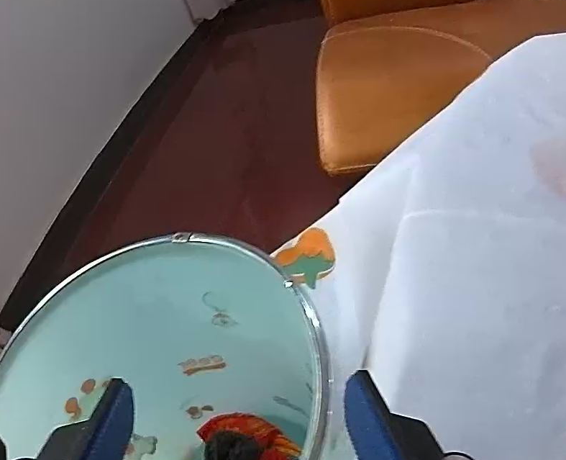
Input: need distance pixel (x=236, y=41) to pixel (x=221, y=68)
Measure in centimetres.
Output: Around 34.1cm, point to point.
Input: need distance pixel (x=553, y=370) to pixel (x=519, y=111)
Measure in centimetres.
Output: Around 17.6cm, point to point.
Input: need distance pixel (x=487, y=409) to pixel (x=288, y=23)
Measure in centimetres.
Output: Around 246.7cm, point to point.
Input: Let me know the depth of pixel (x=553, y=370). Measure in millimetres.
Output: About 141mm.
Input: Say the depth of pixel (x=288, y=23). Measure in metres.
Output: 2.289m or so.
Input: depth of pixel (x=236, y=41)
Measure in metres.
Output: About 2.310m from the camera.
